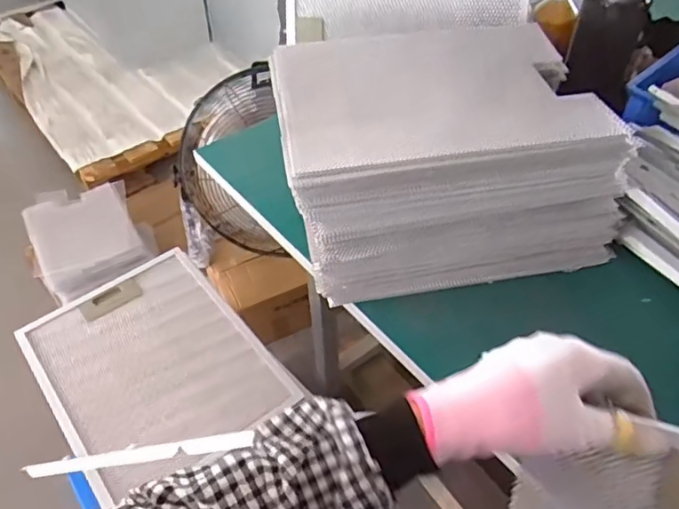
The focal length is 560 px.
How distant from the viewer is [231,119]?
1176mm

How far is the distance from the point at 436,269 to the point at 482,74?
0.771 feet

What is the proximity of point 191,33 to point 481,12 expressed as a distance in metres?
1.694

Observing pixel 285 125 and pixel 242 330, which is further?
pixel 242 330

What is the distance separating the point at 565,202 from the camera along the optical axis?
23.72 inches

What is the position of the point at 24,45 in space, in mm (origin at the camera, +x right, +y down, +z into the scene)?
(-1246, -825, 2212)

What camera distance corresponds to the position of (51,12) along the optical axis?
2360mm

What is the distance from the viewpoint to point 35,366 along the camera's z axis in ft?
2.482

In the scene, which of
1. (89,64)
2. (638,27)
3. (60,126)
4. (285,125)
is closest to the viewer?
(285,125)

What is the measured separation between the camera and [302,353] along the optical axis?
1.514m

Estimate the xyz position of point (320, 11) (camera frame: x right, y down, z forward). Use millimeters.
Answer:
(-27, -345, 794)

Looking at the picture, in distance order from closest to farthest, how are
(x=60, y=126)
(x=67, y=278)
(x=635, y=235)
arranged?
1. (x=635, y=235)
2. (x=67, y=278)
3. (x=60, y=126)

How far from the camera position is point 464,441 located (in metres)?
0.320

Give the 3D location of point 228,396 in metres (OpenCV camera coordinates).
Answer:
(-0.145, 0.186, 0.727)

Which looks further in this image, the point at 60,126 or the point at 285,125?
the point at 60,126

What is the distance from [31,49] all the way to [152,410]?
203.5 centimetres

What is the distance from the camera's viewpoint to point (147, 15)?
217.5 centimetres

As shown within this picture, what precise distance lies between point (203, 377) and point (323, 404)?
1.473 ft

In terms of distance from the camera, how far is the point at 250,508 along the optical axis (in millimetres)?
310

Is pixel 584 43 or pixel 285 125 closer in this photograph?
pixel 285 125

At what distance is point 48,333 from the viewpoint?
0.789m

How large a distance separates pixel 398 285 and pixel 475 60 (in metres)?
0.278

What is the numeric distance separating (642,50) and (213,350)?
0.786m
